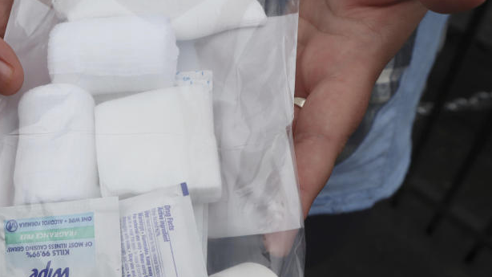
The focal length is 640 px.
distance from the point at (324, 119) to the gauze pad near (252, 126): 3.6 cm.
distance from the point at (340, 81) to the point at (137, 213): 12.4 cm.
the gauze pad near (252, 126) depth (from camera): 31.2 cm.
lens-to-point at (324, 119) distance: 31.3 cm.
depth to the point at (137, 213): 28.0 cm.
